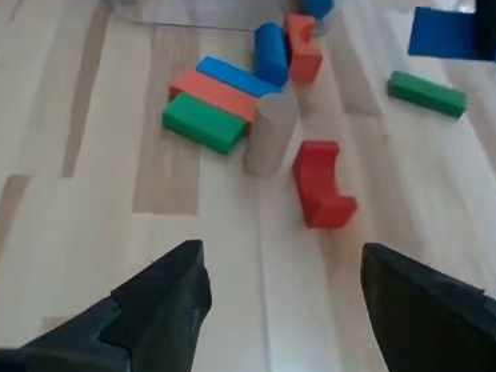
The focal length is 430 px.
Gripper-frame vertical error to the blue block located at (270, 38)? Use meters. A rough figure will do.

0.04 m up

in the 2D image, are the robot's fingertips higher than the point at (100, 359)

yes

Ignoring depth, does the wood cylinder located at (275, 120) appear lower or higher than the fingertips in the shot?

higher

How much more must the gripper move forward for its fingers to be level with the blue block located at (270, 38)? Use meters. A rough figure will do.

roughly 0.33 m

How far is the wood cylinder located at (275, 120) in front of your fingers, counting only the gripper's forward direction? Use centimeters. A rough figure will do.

roughly 19 cm

